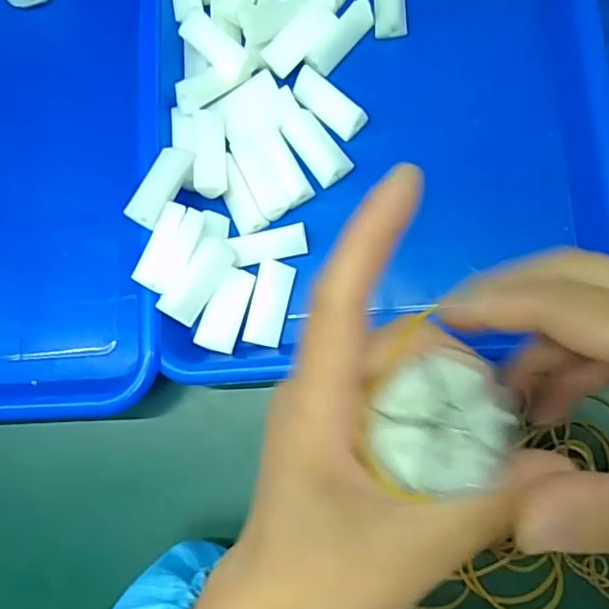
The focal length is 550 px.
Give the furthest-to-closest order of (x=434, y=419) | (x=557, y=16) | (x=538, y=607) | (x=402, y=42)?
(x=402, y=42), (x=557, y=16), (x=538, y=607), (x=434, y=419)

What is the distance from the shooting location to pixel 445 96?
317 mm

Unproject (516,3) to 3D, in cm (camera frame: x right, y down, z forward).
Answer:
(11.8, -16.7, 30.5)

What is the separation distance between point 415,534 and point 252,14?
0.288 m

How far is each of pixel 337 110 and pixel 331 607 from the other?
24.9 cm

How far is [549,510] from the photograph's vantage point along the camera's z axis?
148 millimetres

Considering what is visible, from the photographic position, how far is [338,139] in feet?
1.043

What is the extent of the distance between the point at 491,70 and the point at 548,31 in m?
0.033

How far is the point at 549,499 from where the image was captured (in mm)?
149

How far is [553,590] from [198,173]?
0.277m

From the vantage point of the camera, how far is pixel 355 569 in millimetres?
162

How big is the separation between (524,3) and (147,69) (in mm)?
213

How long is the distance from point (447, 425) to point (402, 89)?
9.37 inches

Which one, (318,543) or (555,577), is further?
(555,577)

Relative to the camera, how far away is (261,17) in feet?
1.038

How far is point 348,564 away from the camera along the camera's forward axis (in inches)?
6.38

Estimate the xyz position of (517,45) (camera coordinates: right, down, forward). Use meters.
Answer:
(0.117, -0.143, 0.303)

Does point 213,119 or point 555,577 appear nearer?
point 555,577

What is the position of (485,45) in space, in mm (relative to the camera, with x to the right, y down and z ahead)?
(102, -146, 311)

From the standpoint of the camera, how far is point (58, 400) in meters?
0.310

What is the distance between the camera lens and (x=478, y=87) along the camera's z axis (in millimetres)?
311

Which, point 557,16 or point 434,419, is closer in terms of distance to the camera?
point 434,419

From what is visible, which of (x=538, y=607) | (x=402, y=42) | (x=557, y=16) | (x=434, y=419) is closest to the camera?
(x=434, y=419)
